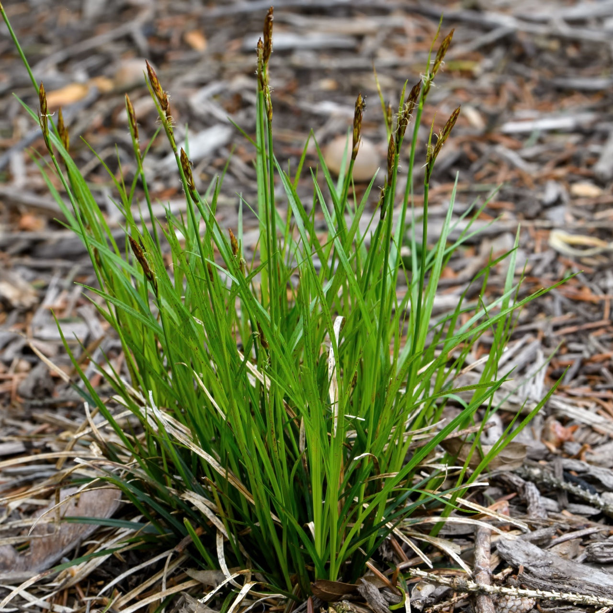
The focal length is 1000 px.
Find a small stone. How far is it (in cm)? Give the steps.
Position in the image: (361, 159)
Endpoints: (323, 149), (379, 166)
Apparent size = sqrt((379 - 323)^2 + (166 - 149)^2) = 59 px
Actual size: about 4.2 cm
Distance = focal length * actual size / apparent size = 1000 * 4.2 / 59 = 71.2 cm
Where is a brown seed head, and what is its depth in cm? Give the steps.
Position in the image: (357, 124)
Endpoints: (354, 159), (360, 93)
Apparent size = sqrt((360 - 354)^2 + (159 - 93)^2) = 66 px
Actual size: about 2.3 cm
Distance = focal length * actual size / apparent size = 1000 * 2.3 / 66 = 34.8 cm
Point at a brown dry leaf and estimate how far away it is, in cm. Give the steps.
Position in the image: (496, 463)
Endpoints: (440, 446), (525, 459)
Apparent size = sqrt((525 - 440)^2 + (459 - 446)^2) = 86 px
Actual size: about 3.9 cm
Distance = focal length * actual size / apparent size = 1000 * 3.9 / 86 = 45.3 cm
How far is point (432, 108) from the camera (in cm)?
81.3
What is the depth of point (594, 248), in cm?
64.0
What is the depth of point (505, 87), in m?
0.846
